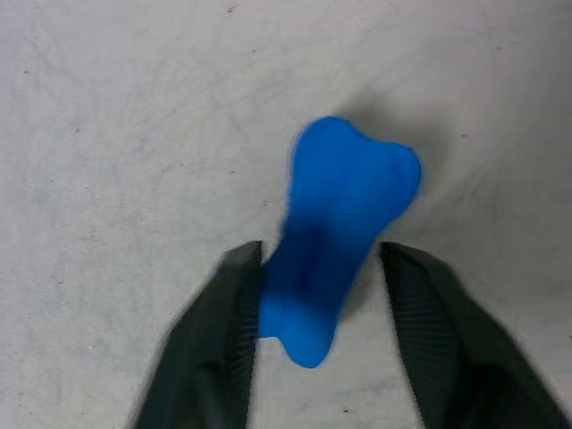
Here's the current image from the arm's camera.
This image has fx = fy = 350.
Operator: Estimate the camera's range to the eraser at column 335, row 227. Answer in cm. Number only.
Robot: 9.0
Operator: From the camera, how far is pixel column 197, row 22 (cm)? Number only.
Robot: 11.1
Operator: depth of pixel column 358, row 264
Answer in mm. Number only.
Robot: 93
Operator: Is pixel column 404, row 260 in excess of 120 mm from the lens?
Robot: no
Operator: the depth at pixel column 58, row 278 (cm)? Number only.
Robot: 13.9
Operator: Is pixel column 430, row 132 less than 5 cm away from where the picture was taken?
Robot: no
